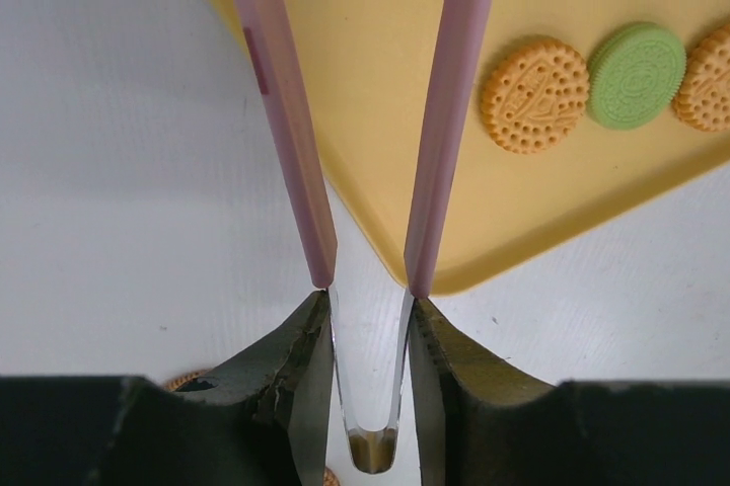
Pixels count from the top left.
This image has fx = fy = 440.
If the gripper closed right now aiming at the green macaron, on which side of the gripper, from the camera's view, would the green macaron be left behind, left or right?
right

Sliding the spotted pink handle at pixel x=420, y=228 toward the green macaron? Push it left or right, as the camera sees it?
right

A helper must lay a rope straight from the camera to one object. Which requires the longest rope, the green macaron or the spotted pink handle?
the green macaron

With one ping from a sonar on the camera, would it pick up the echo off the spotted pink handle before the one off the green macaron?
yes

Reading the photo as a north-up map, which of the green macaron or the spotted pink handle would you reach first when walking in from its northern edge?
the green macaron

